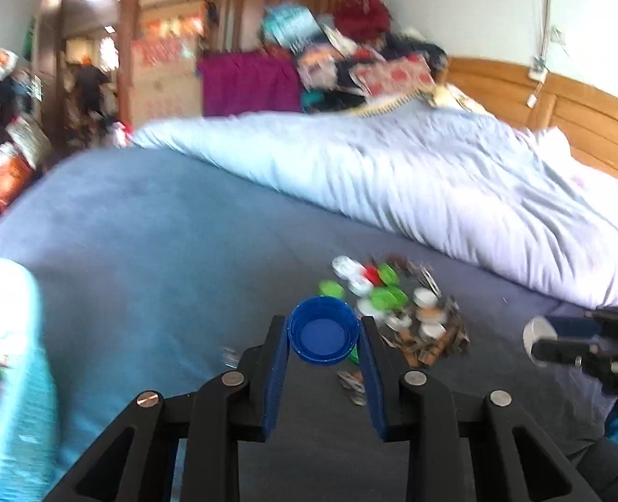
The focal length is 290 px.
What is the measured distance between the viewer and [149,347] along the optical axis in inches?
10.51

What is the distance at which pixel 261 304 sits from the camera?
34.7cm

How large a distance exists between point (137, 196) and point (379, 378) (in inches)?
26.54

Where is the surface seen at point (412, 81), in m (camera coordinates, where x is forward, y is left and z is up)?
(1.177, -0.506, 0.846)

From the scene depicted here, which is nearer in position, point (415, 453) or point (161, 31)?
point (415, 453)

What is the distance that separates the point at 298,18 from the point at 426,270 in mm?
1673

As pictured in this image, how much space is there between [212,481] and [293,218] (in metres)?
0.505

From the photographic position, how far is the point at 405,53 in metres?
1.238

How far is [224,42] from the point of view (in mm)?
1503

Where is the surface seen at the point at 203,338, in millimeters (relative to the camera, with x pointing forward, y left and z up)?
(292, 117, -97)

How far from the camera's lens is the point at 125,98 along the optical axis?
49.94 inches

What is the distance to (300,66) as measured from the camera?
57.10 inches

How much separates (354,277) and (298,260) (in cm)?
8.7

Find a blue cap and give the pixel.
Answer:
(323, 330)

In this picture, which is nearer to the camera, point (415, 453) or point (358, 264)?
point (415, 453)

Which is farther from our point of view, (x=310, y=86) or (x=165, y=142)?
(x=310, y=86)

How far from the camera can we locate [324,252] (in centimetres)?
45.2

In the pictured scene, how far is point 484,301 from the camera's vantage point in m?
0.368
